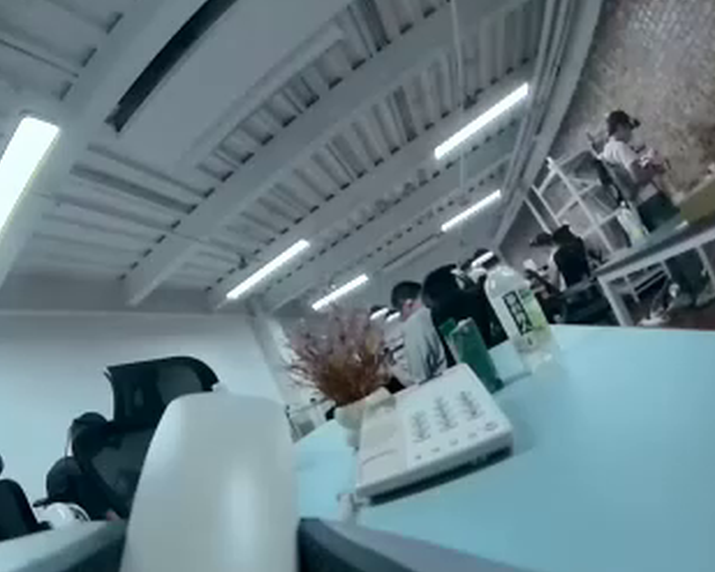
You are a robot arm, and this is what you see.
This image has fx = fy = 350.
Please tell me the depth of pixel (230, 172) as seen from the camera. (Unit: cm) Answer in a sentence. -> The distance from the camera to pixel (230, 172) is 306.5 centimeters.
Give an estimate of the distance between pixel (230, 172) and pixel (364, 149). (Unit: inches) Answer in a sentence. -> Measured point to point, pixel (230, 172) and pixel (364, 149) are 65.7 inches apart.
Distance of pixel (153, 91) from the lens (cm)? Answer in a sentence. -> Relative to the camera, pixel (153, 91) sits at a depth of 160.7 centimeters.
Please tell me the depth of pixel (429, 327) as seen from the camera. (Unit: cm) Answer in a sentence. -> Pixel (429, 327) is at a depth of 167.7 centimeters.
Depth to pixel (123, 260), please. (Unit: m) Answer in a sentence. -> The z-distance from the camera to pixel (123, 260) is 3.180 meters.
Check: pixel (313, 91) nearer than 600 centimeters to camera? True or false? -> True
